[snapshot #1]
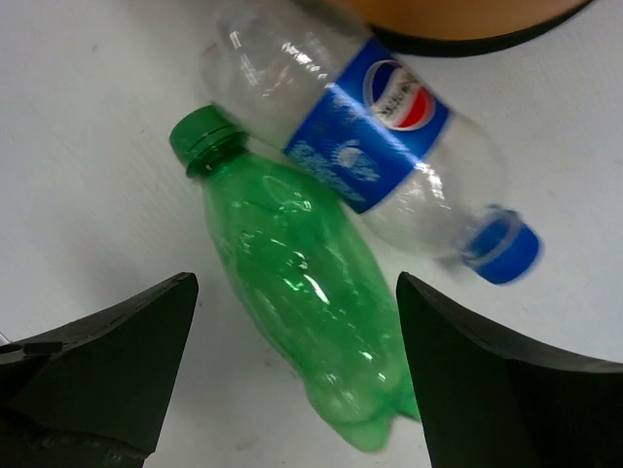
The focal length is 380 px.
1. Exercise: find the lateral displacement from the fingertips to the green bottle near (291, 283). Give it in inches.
left by 0.1 inches
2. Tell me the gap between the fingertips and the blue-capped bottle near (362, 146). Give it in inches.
2.2 inches
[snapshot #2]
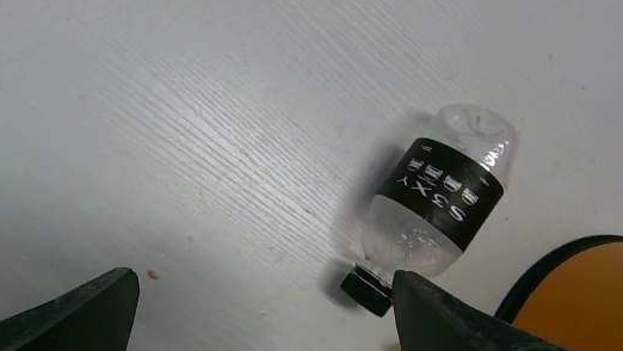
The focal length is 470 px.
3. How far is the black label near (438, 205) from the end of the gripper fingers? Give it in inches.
5.6 inches
